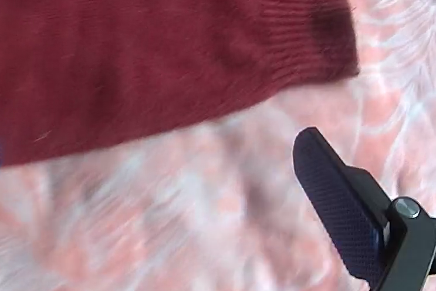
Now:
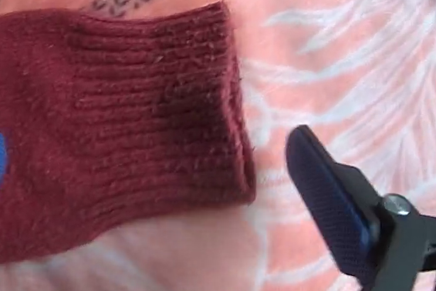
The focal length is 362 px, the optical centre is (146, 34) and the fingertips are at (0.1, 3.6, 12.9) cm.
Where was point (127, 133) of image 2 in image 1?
[294, 31]
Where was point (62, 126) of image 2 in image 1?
[252, 25]
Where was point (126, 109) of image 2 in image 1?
[293, 18]
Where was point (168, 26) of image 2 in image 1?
out of view
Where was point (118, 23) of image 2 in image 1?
out of view
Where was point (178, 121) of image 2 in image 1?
[324, 26]
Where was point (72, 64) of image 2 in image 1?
out of view
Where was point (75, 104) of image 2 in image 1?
[261, 13]
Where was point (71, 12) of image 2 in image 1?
out of view
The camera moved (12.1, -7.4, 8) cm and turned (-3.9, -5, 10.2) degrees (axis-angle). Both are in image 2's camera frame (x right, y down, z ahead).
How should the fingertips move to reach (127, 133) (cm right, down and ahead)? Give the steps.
Same point in image 1: (294, 31)
Lens distortion: significant, but it mostly cancels in the depth
With the camera's turn undone = (294, 31) rotated by (3.9, 5, -10.2) degrees = (328, -25)
Disparity in x = 328 - 127 = 201 px
Pixels from centre = 328 - 146 = 182 px
Depth = (focal length * move right - pixels from centre * move ahead) / disparity = (362 * 12.1 - 182 * 8) / 201 = (4380.2 - 1456) / 201 = 2924.2 / 201 = 14.5 cm
Right of the camera = (x - centre x) * depth / focal length = (127 - 146) * 14.5 / 362 = -0.8 cm
Down from the camera = (y - centre y) * depth / focal length = (133 - 34) * 14.5 / 362 = 4.0 cm
From the fingertips = (right, down, depth) - fingertips = (-0.8, 4.0, 14.5) - (0.1, 3.6, 12.9) = (-0.9, 0.4, 1.6) cm
Between the fingers? maybe
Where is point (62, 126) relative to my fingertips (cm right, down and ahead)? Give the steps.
Same point in image 1: (252, 25)
Lens distortion: small
With the camera's turn undone = (252, 25) rotated by (3.9, 5, -10.2) degrees = (282, -22)
Disparity in x = 282 - 62 = 220 px
Pixels from centre = 282 - 146 = 136 px
Depth = (focal length * move right - pixels from centre * move ahead) / disparity = (362 * 12.1 - 136 * 8) / 220 = (4380.2 - 1088) / 220 = 3292.2 / 220 = 15.0 cm
Right of the camera ~ -3.6 cm
Down from the camera ~ 4.0 cm
From the fingertips = (right, down, depth) - fingertips = (-3.6, 4.0, 15.0) - (0.1, 3.6, 12.9) = (-3.7, 0.4, 2.1) cm
Between the fingers? no
